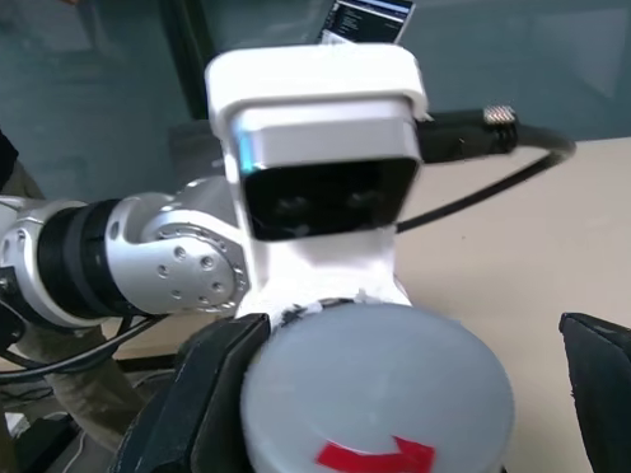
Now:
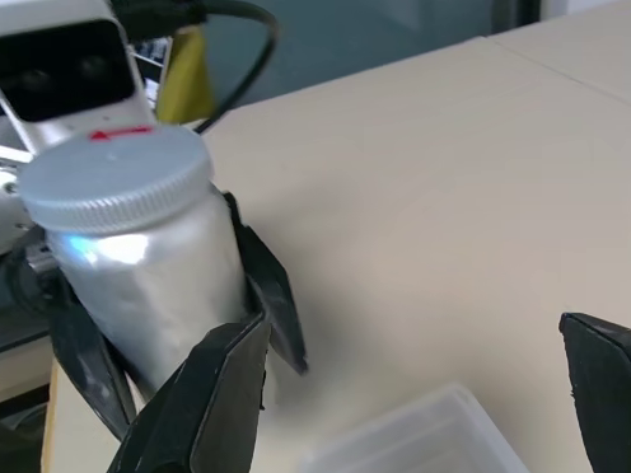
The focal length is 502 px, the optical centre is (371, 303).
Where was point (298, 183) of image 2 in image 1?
[470, 254]
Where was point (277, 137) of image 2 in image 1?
[456, 195]
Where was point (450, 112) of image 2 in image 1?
out of view
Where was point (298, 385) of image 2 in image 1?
out of view
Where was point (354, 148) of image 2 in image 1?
[538, 227]
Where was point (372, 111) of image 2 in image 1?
[564, 188]
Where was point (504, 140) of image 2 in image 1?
out of view
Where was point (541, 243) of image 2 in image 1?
out of view
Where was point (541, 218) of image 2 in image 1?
out of view
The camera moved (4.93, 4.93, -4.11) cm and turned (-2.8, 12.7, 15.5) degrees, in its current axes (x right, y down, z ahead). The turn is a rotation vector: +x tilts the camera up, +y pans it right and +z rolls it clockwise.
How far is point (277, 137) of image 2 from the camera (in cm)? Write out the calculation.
In image 1: (456, 195)
Lens distortion: small
Corrected for the turn = (456, 195) rotated by (2.8, -12.7, -15.5) degrees = (310, 166)
Parallax in x = 310 - 277 = 33 px
Pixels from centre = 310 - 371 = -61 px
Depth = (focal length * move right - pixels from centre * move ahead) / parallax = (502 * 4.93 - (-61) * (-4.11)) / 33 = (2474.86 - 250.71) / 33 = 2224.15 / 33 = 67.4 cm
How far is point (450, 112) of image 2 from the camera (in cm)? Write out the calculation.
In image 1: out of view, so can't triangulate
Depth ≈ 63.9 cm
